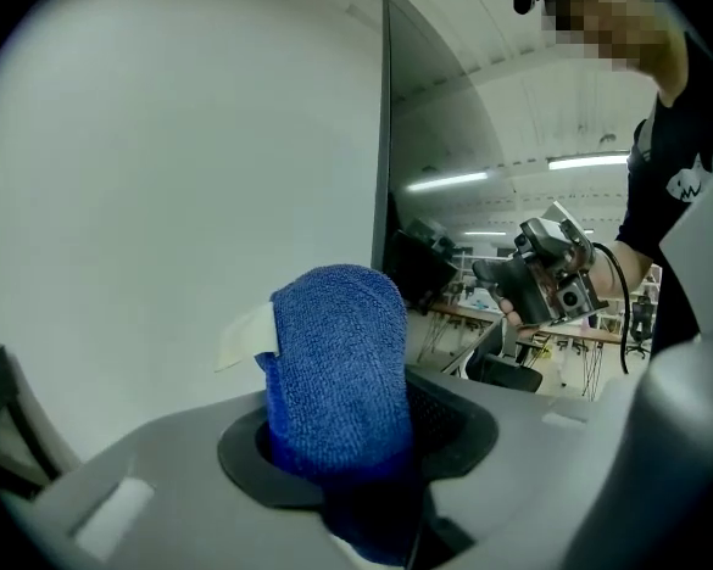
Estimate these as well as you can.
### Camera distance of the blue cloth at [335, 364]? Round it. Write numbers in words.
Seven centimetres.

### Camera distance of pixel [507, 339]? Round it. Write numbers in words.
Two hundred nineteen centimetres.

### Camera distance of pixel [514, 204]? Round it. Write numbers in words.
Two hundred sixty-seven centimetres.

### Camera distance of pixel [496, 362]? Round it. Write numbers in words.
Ninety-six centimetres.

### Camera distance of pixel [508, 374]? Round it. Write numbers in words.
Eighty-six centimetres.

